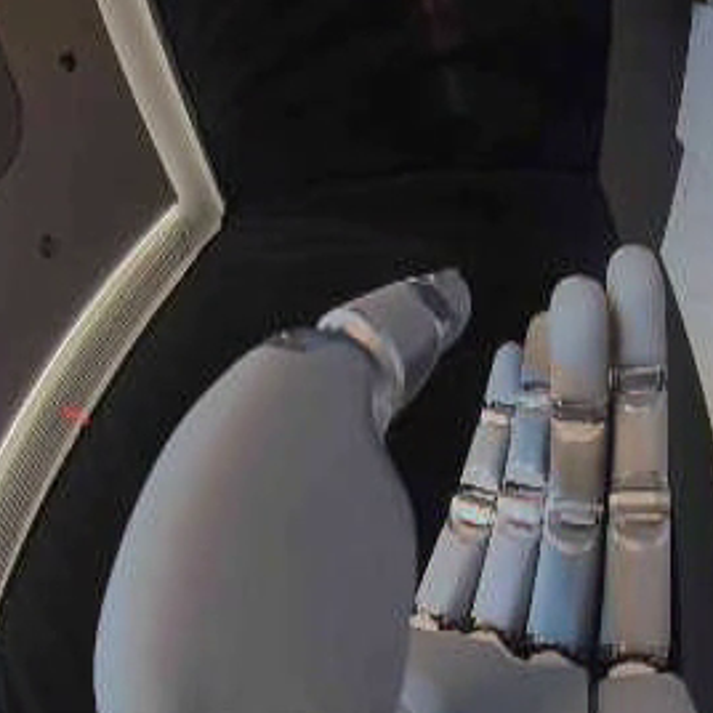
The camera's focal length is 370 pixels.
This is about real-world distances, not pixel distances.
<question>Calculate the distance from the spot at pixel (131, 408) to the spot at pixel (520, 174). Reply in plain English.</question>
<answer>A straight line from the spot at pixel (131, 408) to the spot at pixel (520, 174) would be 1.5 m long.</answer>
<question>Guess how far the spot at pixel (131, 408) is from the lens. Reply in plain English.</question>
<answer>The distance from the camera to the spot at pixel (131, 408) is 1.3 m.</answer>
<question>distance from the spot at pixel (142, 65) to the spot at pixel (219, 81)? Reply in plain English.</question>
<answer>Measured point to point, the spot at pixel (142, 65) and the spot at pixel (219, 81) are 0.5 m apart.</answer>
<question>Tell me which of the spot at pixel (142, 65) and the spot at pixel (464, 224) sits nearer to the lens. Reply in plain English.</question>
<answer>Between the spot at pixel (142, 65) and the spot at pixel (464, 224), the one that comes first in depth is the spot at pixel (464, 224).</answer>
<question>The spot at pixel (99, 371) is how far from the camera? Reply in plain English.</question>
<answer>In this image, the depth of the spot at pixel (99, 371) is roughly 1.5 m.</answer>
